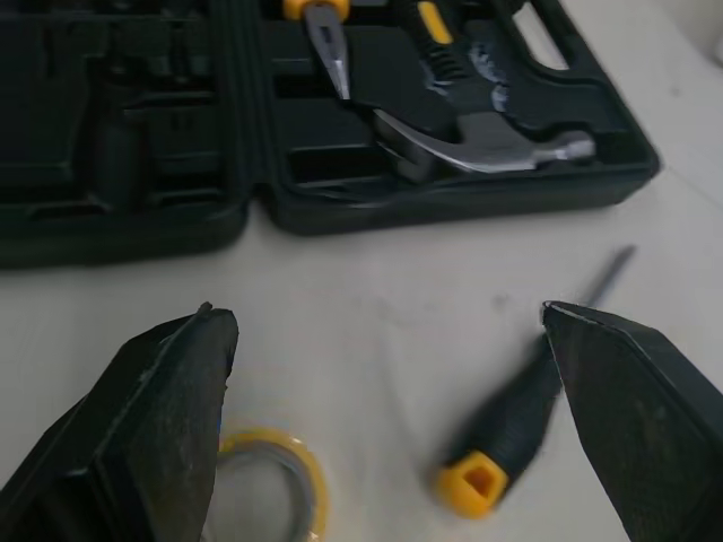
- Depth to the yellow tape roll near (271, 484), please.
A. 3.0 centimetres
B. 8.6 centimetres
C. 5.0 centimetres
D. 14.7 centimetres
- D
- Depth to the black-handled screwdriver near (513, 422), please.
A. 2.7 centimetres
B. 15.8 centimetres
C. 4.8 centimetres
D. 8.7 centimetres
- B
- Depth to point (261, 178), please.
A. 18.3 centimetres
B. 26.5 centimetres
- A
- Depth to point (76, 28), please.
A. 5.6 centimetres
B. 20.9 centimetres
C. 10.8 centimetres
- B
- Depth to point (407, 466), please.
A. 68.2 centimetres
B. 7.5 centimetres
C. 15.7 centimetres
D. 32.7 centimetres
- C
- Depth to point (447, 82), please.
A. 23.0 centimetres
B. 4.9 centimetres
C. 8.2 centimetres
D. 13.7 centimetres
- A
